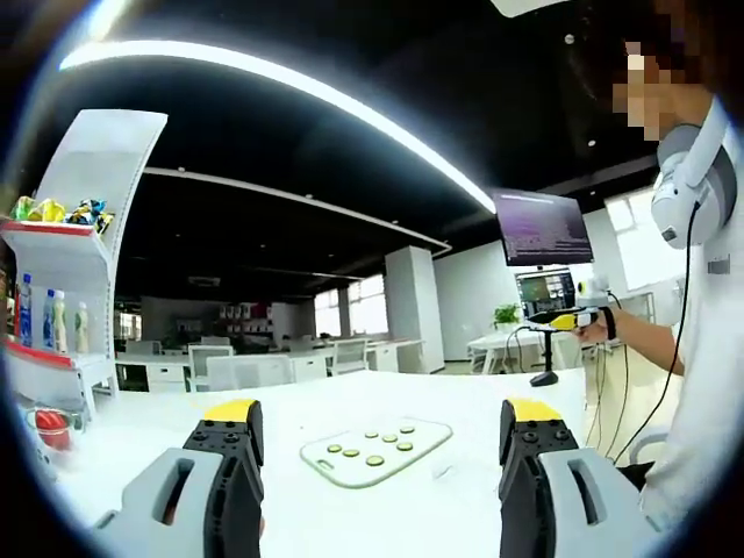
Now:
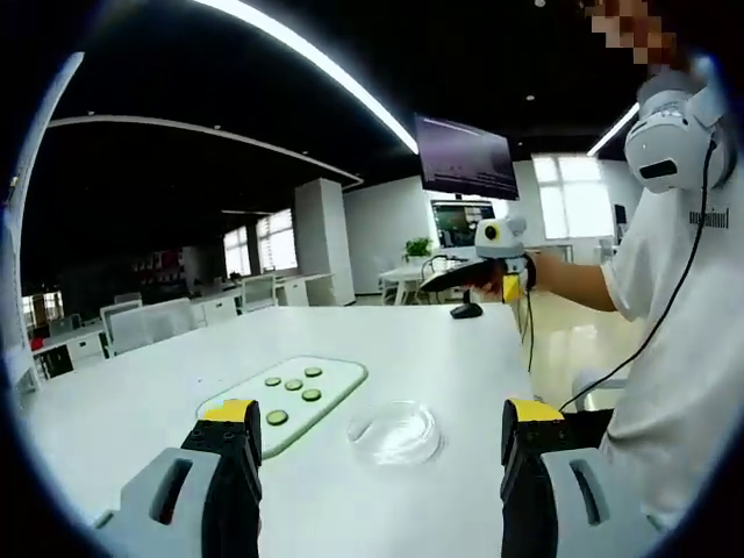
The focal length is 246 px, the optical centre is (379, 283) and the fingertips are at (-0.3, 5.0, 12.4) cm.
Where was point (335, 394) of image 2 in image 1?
[424, 447]
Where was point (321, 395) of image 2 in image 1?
[413, 447]
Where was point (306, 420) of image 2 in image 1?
[398, 464]
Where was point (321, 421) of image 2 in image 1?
[410, 466]
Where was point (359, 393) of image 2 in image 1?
[445, 447]
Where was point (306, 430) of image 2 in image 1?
[397, 471]
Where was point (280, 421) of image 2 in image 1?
[377, 463]
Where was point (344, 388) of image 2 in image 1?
[433, 443]
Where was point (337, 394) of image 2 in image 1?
[426, 447]
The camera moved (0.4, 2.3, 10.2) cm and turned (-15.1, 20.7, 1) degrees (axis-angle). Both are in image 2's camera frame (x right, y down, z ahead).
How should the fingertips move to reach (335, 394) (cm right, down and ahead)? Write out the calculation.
In image 1: (424, 447)
Lens distortion: too large to triangulate
Estimated depth ≈ 34.5 cm
Right of the camera ≈ -6.7 cm
Down from the camera ≈ 17.0 cm
From the fingertips = (right, down, depth) - fingertips = (-6.7, 17.0, 34.5) - (-0.3, 5.0, 12.4) = (-6.4, 12.0, 22.1) cm
Between the fingers? no
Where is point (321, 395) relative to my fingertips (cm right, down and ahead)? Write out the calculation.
In image 1: (413, 447)
Lens distortion: too large to triangulate
Estimated depth ≈ 34.2 cm
Right of the camera ≈ -8.8 cm
Down from the camera ≈ 17.2 cm
From the fingertips = (right, down, depth) - fingertips = (-8.8, 17.2, 34.2) - (-0.3, 5.0, 12.4) = (-8.5, 12.2, 21.8) cm
Between the fingers? no
